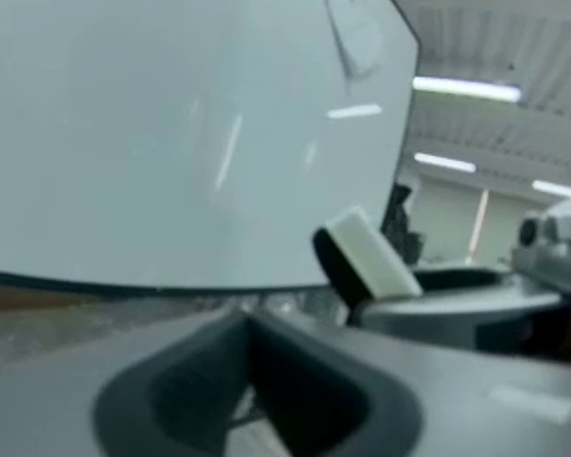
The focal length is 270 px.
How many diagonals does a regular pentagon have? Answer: A regular pentagon has five diagonals.
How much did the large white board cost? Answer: The photo can't tell me how much the board cost.
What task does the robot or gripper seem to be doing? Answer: It seems to be wiping a whiteboard with an eraser, or getting ready to.
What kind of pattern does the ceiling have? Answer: Parallel ridges or lines
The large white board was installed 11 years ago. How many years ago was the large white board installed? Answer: 11 years ago
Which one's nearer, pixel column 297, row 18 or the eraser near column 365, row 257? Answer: The eraser near column 365, row 257
